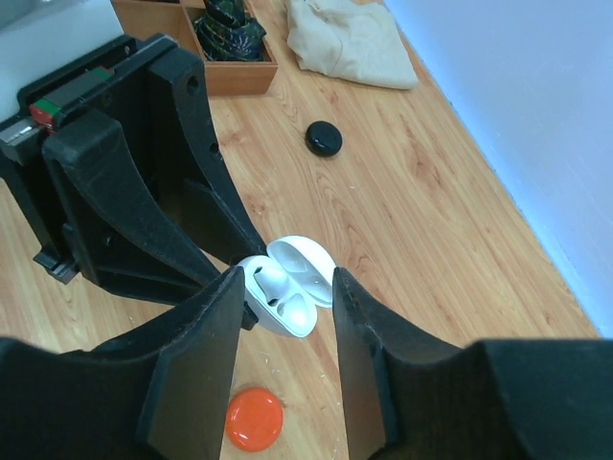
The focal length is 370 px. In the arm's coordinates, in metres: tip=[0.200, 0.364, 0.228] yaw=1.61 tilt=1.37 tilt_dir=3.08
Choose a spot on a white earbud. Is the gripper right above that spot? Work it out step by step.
White earbud: at (273, 280)
Spot straight below the gripper: (264, 295)
Offset right in the picture ≈ 0.003 m
Offset up in the picture ≈ 0.007 m
Picture right, in the arm's axes = (cos(yaw), sin(yaw)) = (cos(1.61), sin(1.61)) = (-0.039, 0.999)
Picture up, in the arm's axes = (-sin(yaw), cos(yaw)) = (-0.999, -0.039)
Move = offset right · picture right + offset up · picture up = 0.003 · (-0.039, 0.999) + 0.007 · (-0.999, -0.039) = (-0.007, 0.003) m
Goal = tip + move = (0.200, 0.364) + (-0.007, 0.003) = (0.193, 0.367) m
Distance to move = √((-0.007)² + 0.003²) = 0.008 m
Lined up (within 0.02 m)? 0.008 < 0.02, so yes
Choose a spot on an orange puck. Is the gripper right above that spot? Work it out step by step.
Orange puck: at (254, 419)
Spot straight below the gripper: (264, 295)
Offset right in the picture ≈ 0.051 m, ignoring height (the point only appears left of the landing spot because of the viewpoint)
Offset up in the picture ≈ -0.050 m
Picture right, in the arm's axes = (cos(yaw), sin(yaw)) = (cos(1.61), sin(1.61)) = (-0.039, 0.999)
Picture up, in the arm's axes = (-sin(yaw), cos(yaw)) = (-0.999, -0.039)
Move = offset right · picture right + offset up · picture up = 0.051 · (-0.039, 0.999) + (-0.050) · (-0.999, -0.039) = (0.048, 0.053) m
Goal = tip + move = (0.200, 0.364) + (0.048, 0.053) = (0.248, 0.417) m
Distance to move = √(0.048² + 0.053²) = 0.072 m
Lined up (within 0.02 m)? 0.072 ≥ 0.02, so no
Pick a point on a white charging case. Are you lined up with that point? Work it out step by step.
White charging case: at (299, 256)
Spot straight below the gripper: (264, 295)
Offset right in the picture ≈ 0.013 m
Offset up in the picture ≈ 0.019 m
Picture right, in the arm's axes = (cos(yaw), sin(yaw)) = (cos(1.61), sin(1.61)) = (-0.039, 0.999)
Picture up, in the arm's axes = (-sin(yaw), cos(yaw)) = (-0.999, -0.039)
Move = offset right · picture right + offset up · picture up = 0.013 · (-0.039, 0.999) + 0.019 · (-0.999, -0.039) = (-0.019, 0.012) m
Goal = tip + move = (0.200, 0.364) + (-0.019, 0.012) = (0.181, 0.376) m
Distance to move = √((-0.019)² + 0.012²) = 0.022 m
Lined up (within 0.02 m)? 0.022 ≥ 0.02, so no
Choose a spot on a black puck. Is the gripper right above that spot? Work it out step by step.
Black puck: at (324, 139)
Spot straight below the gripper: (264, 295)
Offset right in the picture ≈ 0.120 m
Offset up in the picture ≈ 0.260 m
Picture right, in the arm's axes = (cos(yaw), sin(yaw)) = (cos(1.61), sin(1.61)) = (-0.039, 0.999)
Picture up, in the arm's axes = (-sin(yaw), cos(yaw)) = (-0.999, -0.039)
Move = offset right · picture right + offset up · picture up = 0.120 · (-0.039, 0.999) + 0.260 · (-0.999, -0.039) = (-0.264, 0.110) m
Goal = tip + move = (0.200, 0.364) + (-0.264, 0.110) = (-0.064, 0.474) m
Distance to move = √((-0.264)² + 0.110²) = 0.286 m
Lined up (within 0.02 m)? 0.286 ≥ 0.02, so no
